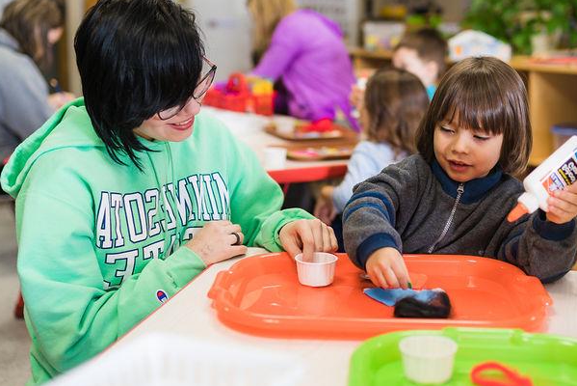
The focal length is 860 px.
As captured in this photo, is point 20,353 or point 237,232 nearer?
point 237,232

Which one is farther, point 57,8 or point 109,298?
point 57,8

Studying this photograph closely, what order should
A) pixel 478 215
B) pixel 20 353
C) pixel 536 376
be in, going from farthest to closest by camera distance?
pixel 20 353 → pixel 478 215 → pixel 536 376

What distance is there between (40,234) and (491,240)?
85cm

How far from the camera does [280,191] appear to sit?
185 cm

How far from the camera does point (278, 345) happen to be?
1.17m

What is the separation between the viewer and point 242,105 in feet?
13.1

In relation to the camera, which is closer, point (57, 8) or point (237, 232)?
point (237, 232)

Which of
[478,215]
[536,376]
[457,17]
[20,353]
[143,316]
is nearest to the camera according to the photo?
[536,376]

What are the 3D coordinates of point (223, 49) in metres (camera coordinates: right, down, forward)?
(-0.43, -0.95, 5.67)

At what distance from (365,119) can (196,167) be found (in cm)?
117

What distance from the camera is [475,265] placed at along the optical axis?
1.50 m

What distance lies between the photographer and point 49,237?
1.36 metres

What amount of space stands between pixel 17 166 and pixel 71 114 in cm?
13

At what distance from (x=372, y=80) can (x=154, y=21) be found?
151 cm

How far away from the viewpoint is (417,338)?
3.60 feet

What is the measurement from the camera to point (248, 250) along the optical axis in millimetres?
1628

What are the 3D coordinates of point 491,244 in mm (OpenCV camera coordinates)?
(396, 100, 1668)

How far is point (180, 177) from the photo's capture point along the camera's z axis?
1.67 meters

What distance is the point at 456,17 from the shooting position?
924 cm

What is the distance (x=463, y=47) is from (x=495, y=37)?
384 mm

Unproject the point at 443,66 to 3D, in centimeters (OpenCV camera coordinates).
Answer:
(72, -58, 394)

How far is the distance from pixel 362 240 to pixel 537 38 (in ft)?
10.4
